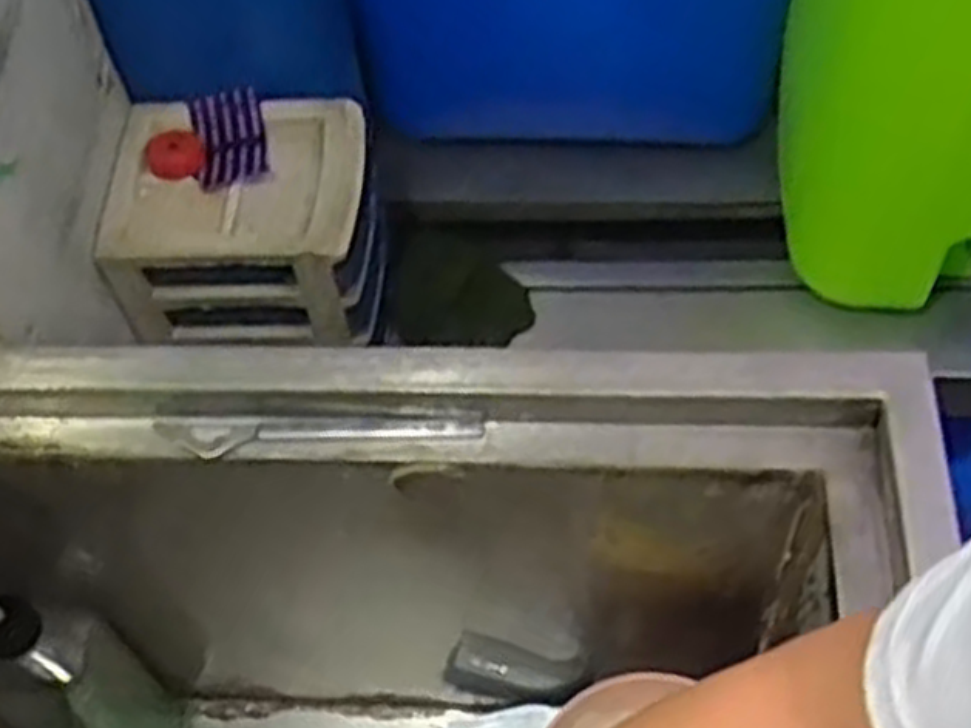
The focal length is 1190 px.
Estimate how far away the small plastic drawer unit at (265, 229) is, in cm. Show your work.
Edges: (97, 223), (379, 221)
Actual size ≈ 19.4 cm
Size in pixels = √((379 − 97)² + (223 − 221)²) = 282 px
Distance from the camera = focal length × actual size ÷ size in pixels = 1190 × 19.4 ÷ 282 = 81.9 cm
